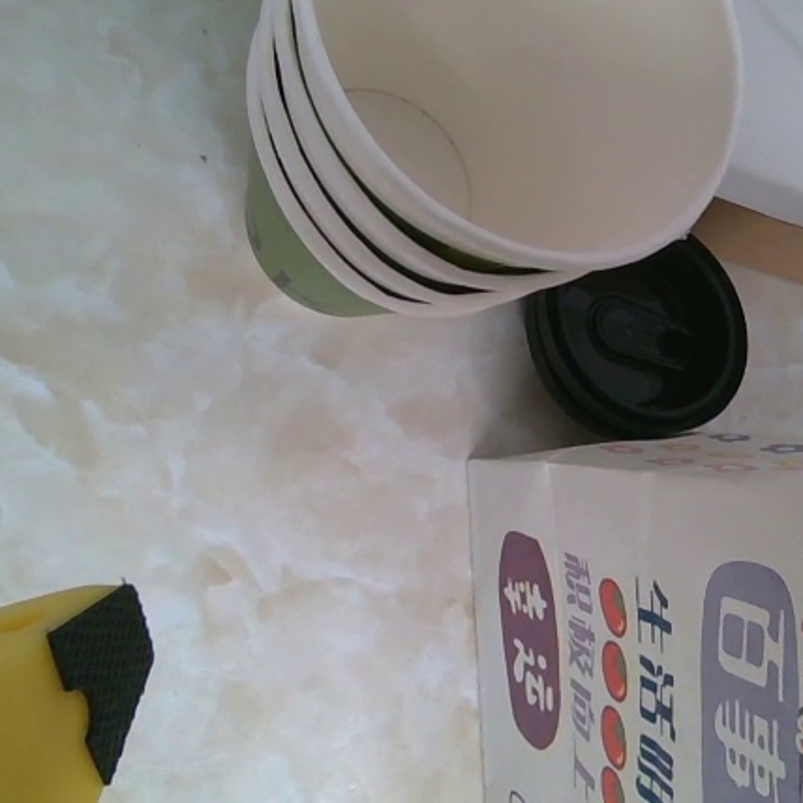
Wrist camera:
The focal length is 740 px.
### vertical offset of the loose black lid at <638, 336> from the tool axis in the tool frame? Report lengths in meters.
Down by 0.050m.

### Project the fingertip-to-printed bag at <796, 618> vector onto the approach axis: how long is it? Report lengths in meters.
0.037m.

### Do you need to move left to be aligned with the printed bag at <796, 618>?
No.

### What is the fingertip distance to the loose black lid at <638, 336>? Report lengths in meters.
0.213m.

